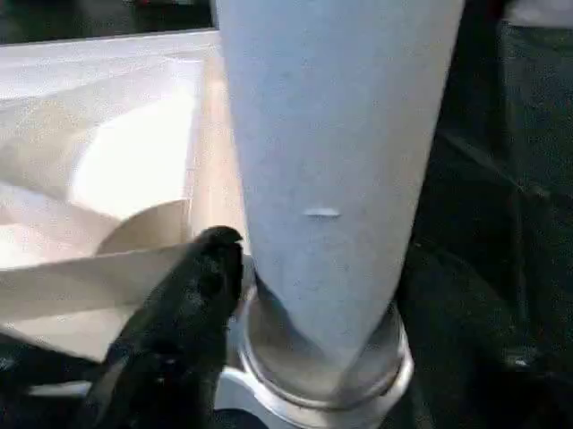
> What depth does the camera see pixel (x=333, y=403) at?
10.2 centimetres
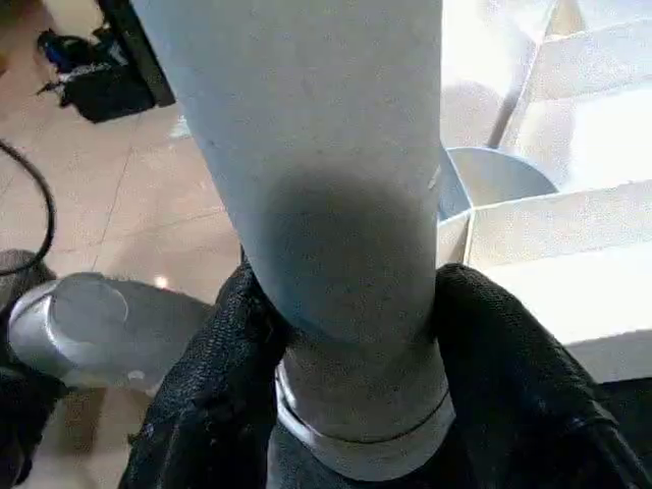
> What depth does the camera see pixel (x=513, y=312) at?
8.1 centimetres
